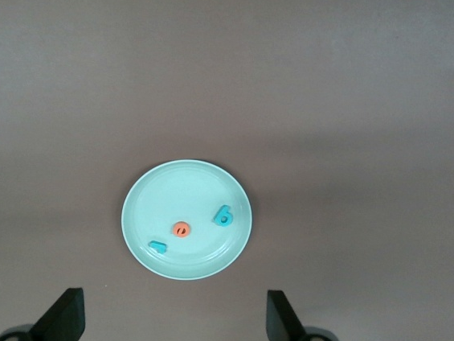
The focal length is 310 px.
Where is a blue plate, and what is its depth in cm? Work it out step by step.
Pixel: (192, 194)
Endpoints: (121, 219), (251, 219)
Apparent span = 251 − 121 = 130 px
Real span ≈ 19.7 cm
Distance = focal length × real span / apparent span = 310 × 19.7 / 130 = 47.0 cm
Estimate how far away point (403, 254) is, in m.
0.537
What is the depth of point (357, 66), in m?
0.442
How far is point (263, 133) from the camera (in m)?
0.464
